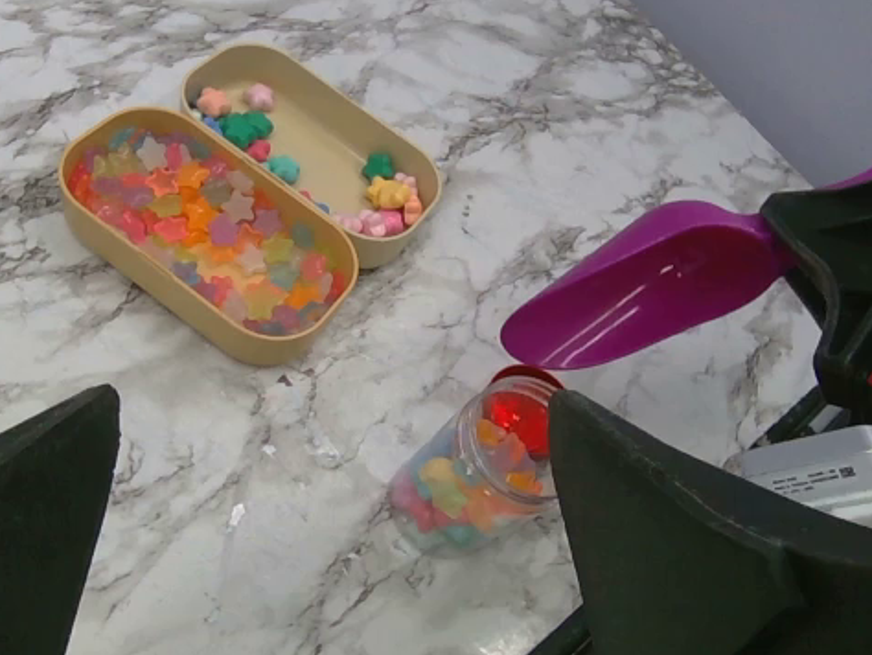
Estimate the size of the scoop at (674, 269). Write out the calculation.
Real size ≈ 12.0 cm
Edge pixels: (509, 352), (764, 225)
Apparent size = √((764 − 509)² + (352 − 225)²) = 285 px
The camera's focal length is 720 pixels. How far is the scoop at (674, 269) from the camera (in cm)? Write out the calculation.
Depth = focal length × real size / apparent size = 720 × 12.0 / 285 = 30.3 cm
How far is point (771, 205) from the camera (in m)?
0.30
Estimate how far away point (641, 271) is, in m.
0.32
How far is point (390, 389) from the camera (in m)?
0.47
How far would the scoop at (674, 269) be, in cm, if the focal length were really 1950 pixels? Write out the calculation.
Depth = focal length × real size / apparent size = 1950 × 12.0 / 285 = 82.1 cm
